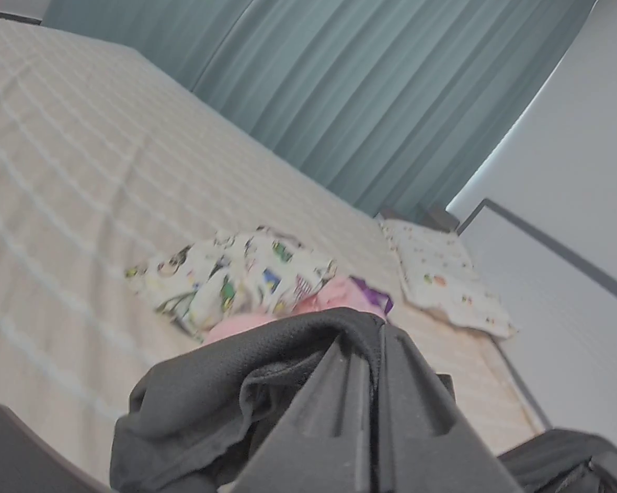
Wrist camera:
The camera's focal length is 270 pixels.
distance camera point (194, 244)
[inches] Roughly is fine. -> 16 in
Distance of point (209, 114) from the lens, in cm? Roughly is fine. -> 107 cm
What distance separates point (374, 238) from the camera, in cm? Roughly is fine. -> 107 cm
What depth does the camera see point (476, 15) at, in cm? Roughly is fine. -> 100 cm
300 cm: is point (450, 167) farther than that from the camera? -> no
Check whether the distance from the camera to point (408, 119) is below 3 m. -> yes
